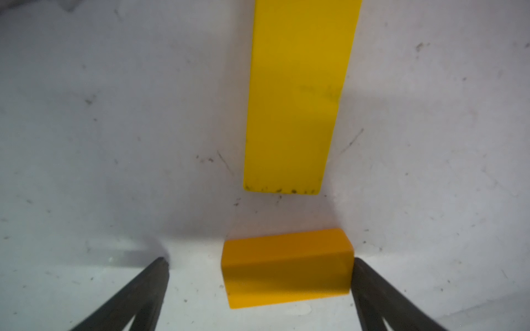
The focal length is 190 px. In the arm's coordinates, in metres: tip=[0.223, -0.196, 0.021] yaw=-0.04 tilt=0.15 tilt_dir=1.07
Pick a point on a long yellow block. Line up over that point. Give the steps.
Long yellow block: pixel (304, 31)
Going straight down, the gripper lands at: (260, 268)
Gap right in the image ≈ 0.011 m
Gap up in the image ≈ 0.095 m
Image right, in the arm's axes = (cos(yaw), sin(yaw)) = (cos(-0.04), sin(-0.04)) = (0.999, -0.040)
Image up, in the arm's axes = (-sin(yaw), cos(yaw)) = (0.040, 0.999)
Move = gap right × image right + gap up × image up = 0.011 × (0.999, -0.040) + 0.095 × (0.040, 0.999) = (0.015, 0.094) m
New position = tip + move = (0.223, -0.196) + (0.015, 0.094) = (0.238, -0.102) m
Distance to move = √(0.015² + 0.094²) = 0.095 m
Lined up before moving (within 0.02 m)? 0.095 ≥ 0.02, so no
